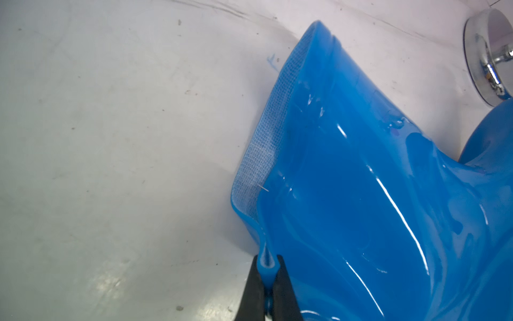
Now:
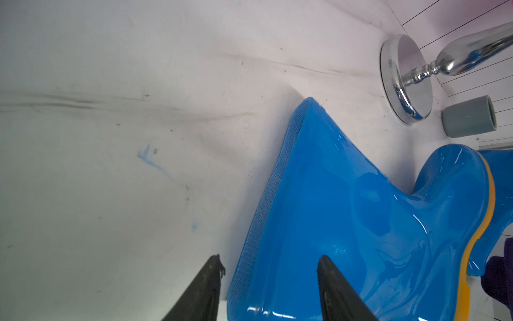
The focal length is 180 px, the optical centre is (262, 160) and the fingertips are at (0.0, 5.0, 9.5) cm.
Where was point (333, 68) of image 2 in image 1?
[416, 31]
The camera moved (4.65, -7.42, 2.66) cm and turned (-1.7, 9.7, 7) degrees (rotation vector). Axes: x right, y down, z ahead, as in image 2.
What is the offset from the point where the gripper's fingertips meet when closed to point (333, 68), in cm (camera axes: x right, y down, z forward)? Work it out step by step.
Match in image 1: (416, 31)
Lens distortion: small
Corrected for the turn = (416, 31) rotated by (1.7, -9.7, -7) degrees = (357, 23)
Parallax in y = 23 − 68 = -45 px
Pixels from centre = 23 − 160 = -137 px
Depth = (focal length × move down − pixels from centre × move ahead) ÷ parallax = (180 × (-7.42) − (-137) × 2.66) ÷ (-45) = (-1335.6 − (-364.42)) ÷ (-45) = -971.18 ÷ (-45) = 21.6 cm
Right of the camera ≈ 8.6 cm
Down from the camera ≈ -10.3 cm
From the fingertips = (right, down, depth) − fingertips = (8.6, -10.3, 21.6) − (0.0, 5.0, 9.5) = (8.6, -15.3, 12.1) cm
Between the fingers? no
